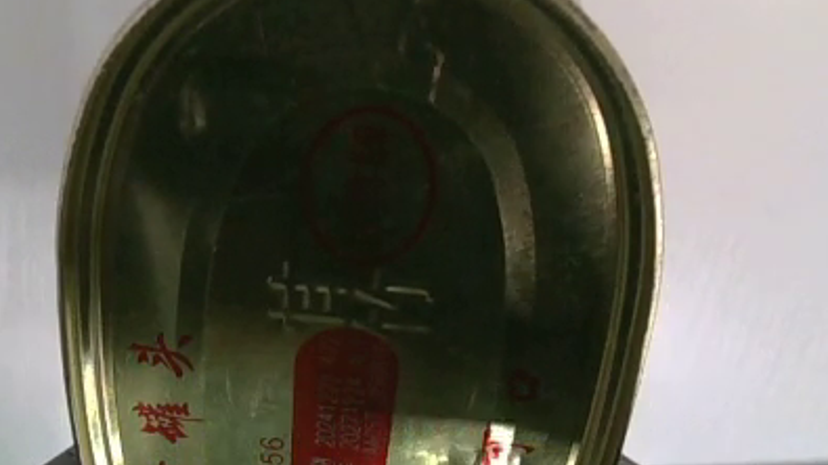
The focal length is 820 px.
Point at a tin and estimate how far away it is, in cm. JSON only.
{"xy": [359, 225], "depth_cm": 8.8}
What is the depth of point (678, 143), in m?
0.239
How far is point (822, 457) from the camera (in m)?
0.314
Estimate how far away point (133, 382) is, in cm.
9.9
